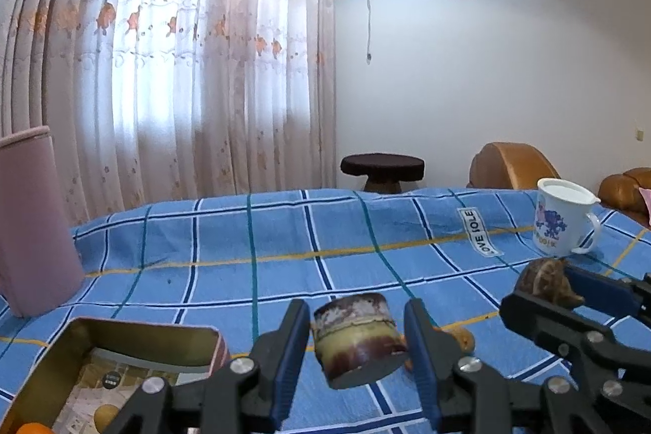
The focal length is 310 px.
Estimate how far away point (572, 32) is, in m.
1.702
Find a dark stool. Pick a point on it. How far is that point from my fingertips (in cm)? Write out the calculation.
Where the fingertips would meet: at (355, 309), depth ≈ 13.1 cm
Dark stool: at (382, 168), depth ≈ 205.7 cm
Ahead = object depth - fingertip depth = 205.7 - 13.1 = 192.6 cm
Right of the fingertips ≈ 17.9 cm
Down from the fingertips ≈ -45.7 cm
Straight-line distance = √(ahead² + right² + down²) = √(192.6² + 17.9² + (-45.7)²) = 198.8 cm
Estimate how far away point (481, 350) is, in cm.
22.5
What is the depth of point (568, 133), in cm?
204.7
